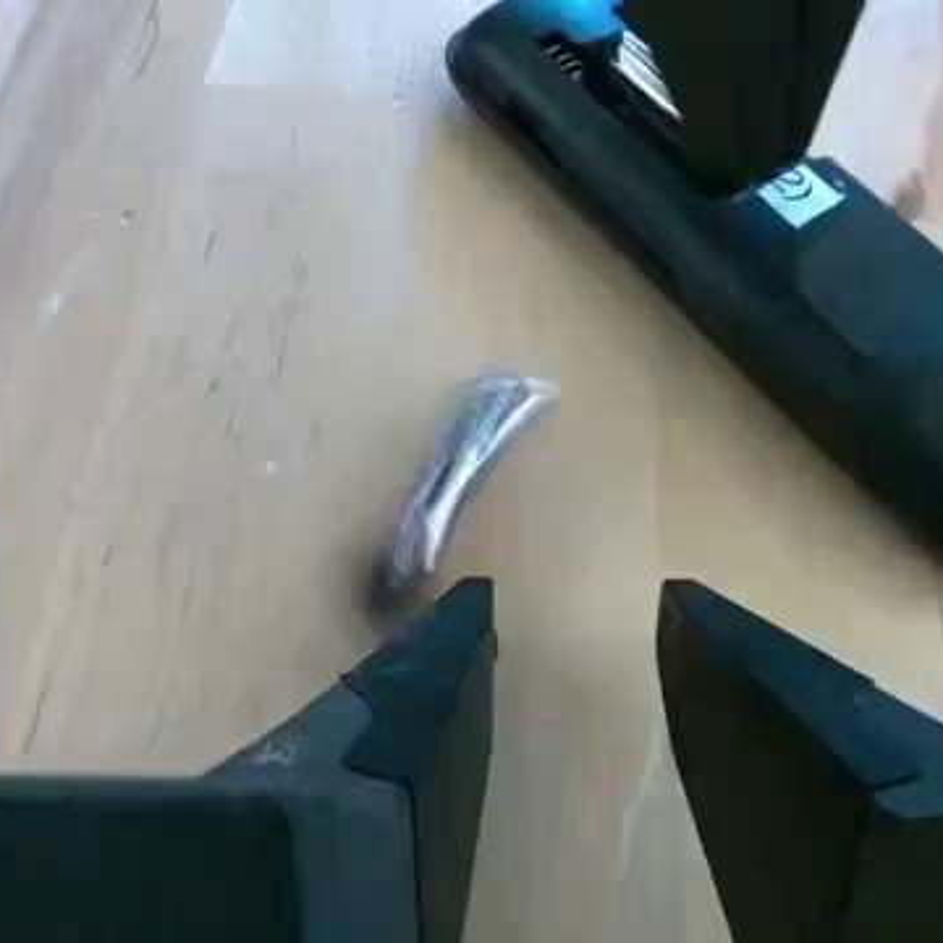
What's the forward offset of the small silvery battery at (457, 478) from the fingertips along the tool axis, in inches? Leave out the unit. 0.8
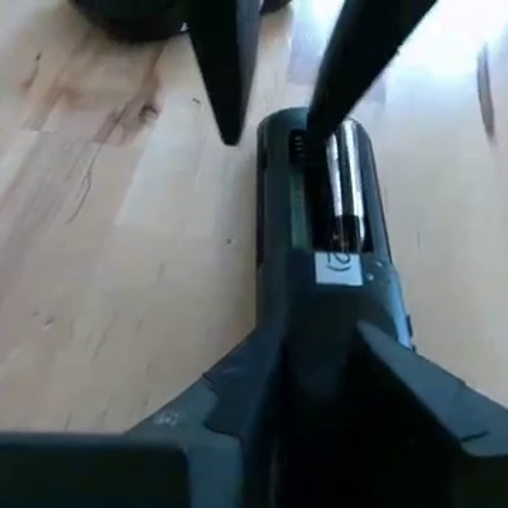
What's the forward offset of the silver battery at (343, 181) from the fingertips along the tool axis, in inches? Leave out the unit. 1.6
